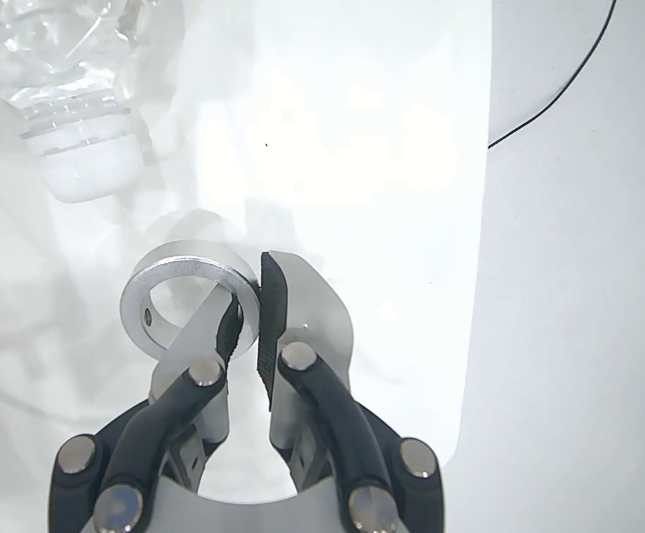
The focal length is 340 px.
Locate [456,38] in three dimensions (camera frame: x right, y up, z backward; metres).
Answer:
(0.052, 0.087, -0.137)

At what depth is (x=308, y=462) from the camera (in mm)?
79

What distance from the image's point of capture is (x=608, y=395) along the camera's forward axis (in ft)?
4.200

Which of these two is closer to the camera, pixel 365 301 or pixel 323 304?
pixel 323 304

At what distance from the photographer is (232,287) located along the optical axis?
10.9 cm

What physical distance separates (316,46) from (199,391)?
0.400 ft

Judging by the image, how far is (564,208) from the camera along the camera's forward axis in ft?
2.979

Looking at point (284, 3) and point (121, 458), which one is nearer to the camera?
point (121, 458)

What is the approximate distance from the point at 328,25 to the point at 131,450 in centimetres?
14.2

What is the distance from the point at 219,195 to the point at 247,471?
0.537ft

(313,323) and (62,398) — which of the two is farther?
(62,398)

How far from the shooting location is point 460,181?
0.161 meters

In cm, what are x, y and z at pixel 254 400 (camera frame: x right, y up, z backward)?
(-3.6, -7.3, -18.1)

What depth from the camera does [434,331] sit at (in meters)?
0.189

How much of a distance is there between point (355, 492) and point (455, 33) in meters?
0.155

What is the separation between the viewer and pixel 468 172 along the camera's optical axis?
16.0 centimetres

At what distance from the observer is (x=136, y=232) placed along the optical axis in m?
0.133
